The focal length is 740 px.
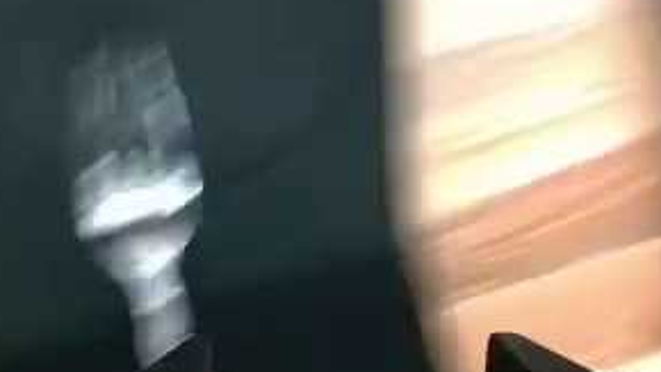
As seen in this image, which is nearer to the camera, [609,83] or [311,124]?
[311,124]

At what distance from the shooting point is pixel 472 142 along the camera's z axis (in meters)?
0.260

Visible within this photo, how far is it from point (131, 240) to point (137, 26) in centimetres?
6.2

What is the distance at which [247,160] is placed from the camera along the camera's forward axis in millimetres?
223

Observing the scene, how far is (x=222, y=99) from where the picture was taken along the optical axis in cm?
22.1

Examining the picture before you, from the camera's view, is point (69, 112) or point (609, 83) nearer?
point (69, 112)

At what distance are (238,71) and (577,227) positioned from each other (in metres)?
0.135

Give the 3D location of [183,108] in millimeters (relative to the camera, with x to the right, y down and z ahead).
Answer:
(-44, -23, 218)

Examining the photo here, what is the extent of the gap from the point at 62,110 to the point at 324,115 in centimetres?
7.8

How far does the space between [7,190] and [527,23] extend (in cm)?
18.0

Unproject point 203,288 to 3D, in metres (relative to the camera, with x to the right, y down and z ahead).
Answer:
(-0.038, 0.031, 0.218)

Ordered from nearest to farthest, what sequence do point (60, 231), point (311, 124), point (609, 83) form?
point (60, 231)
point (311, 124)
point (609, 83)

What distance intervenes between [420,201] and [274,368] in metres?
0.076

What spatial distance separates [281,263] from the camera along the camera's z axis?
22.5 cm

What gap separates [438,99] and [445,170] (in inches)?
0.95

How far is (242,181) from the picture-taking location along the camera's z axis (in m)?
0.222

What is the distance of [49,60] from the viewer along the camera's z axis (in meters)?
0.208

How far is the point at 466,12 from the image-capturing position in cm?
26.0

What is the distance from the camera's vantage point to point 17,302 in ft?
0.669

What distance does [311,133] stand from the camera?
0.749ft

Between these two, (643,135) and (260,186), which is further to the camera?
(643,135)

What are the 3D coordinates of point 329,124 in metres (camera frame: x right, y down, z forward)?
(-0.001, -0.019, 0.230)

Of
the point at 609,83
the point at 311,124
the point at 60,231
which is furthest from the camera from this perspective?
the point at 609,83
